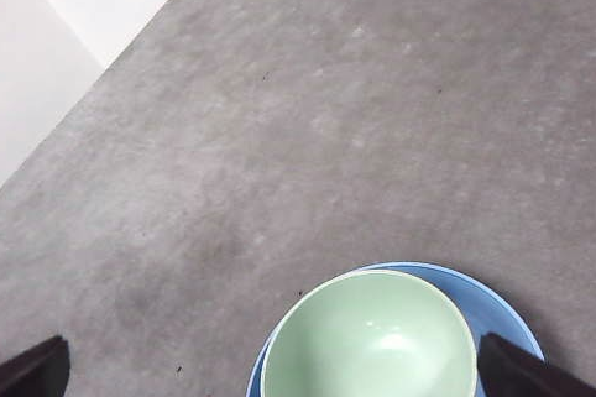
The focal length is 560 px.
Tell me whether the green bowl near column 369, row 380 sits left of the fingers. Reply YES or NO.
Answer:
NO
Looking at the wrist feed, should the fingers be moved up or down to point at the green bowl near column 369, row 380?
Answer:
down
Is the green bowl near column 369, row 380 still farther away than 140 millimetres along the line the tool tip is pointing? Reply YES or NO.
Answer:
YES
